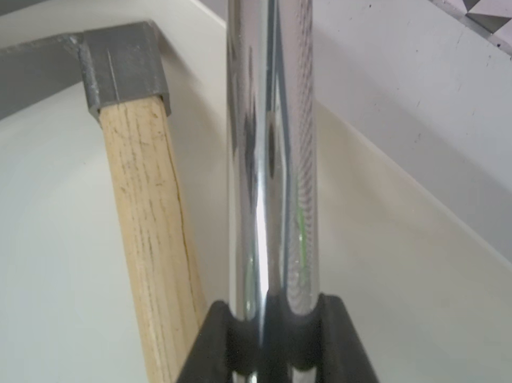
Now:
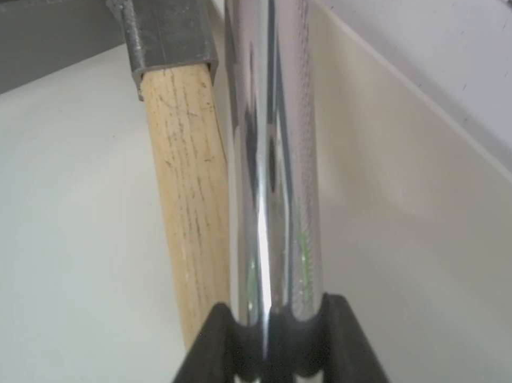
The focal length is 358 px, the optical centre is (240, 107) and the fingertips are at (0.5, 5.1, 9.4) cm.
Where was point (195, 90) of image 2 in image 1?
[147, 121]
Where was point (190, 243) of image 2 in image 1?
[143, 260]
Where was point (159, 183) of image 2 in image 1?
[117, 207]
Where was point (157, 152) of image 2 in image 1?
[114, 179]
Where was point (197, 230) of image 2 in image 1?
[149, 248]
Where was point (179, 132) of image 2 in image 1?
[132, 160]
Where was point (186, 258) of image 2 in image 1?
[139, 274]
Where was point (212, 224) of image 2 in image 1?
[163, 242]
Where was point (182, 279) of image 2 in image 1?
[137, 293]
